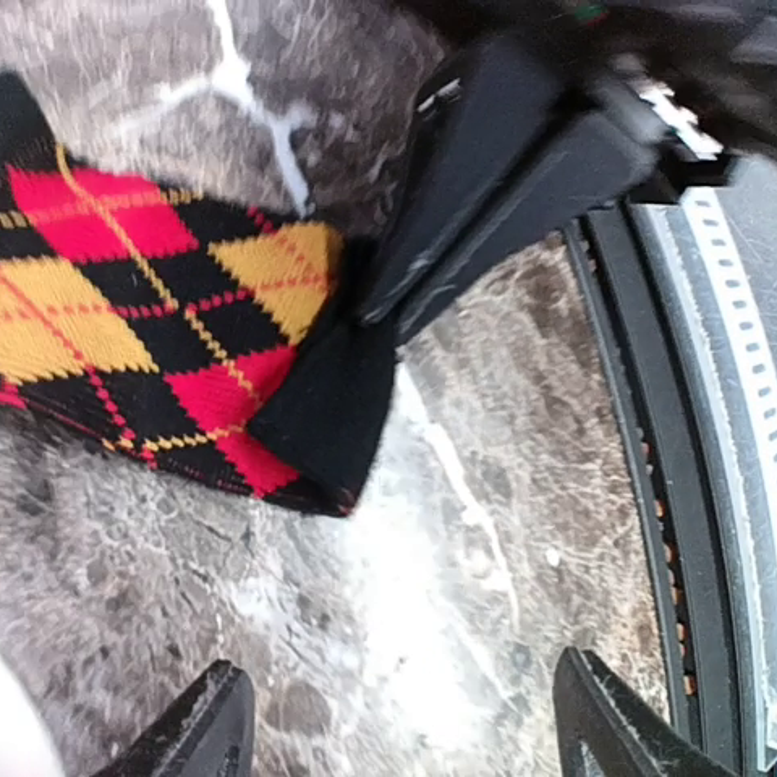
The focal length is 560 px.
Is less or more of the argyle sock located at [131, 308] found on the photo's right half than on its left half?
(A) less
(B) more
A
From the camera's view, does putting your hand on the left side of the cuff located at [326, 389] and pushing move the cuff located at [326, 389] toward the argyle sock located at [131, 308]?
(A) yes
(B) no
B
